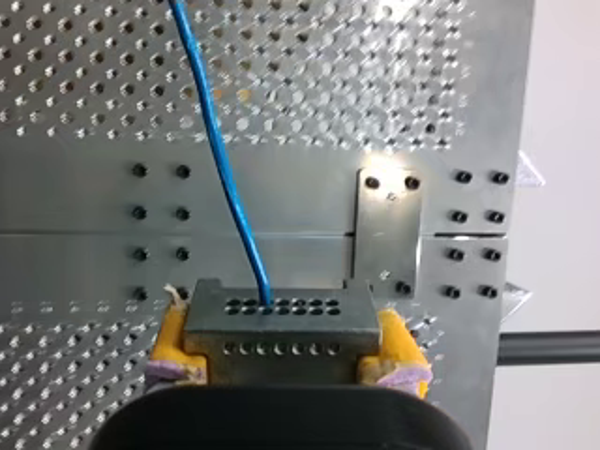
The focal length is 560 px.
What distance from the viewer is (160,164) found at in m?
0.399

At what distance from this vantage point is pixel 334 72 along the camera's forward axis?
0.409 metres

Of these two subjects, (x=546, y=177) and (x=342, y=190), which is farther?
(x=546, y=177)

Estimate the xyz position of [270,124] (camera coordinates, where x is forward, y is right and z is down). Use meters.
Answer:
(0.410, -0.021, -0.073)

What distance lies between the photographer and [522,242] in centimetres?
48.0

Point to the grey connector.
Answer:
(280, 315)

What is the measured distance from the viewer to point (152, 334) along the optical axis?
0.417 m

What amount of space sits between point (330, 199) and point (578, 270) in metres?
0.235

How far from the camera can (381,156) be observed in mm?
425

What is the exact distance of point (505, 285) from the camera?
49.2 centimetres

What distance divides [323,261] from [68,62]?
0.745 feet

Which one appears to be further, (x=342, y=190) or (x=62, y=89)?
(x=342, y=190)

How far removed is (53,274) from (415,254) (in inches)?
10.54

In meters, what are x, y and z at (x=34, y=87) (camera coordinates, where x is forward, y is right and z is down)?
(0.381, -0.180, -0.094)

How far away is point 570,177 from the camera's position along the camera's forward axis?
1.557ft

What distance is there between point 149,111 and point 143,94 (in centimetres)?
1.2

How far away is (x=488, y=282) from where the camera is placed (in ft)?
1.491

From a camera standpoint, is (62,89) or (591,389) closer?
(62,89)

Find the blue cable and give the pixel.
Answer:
(225, 160)
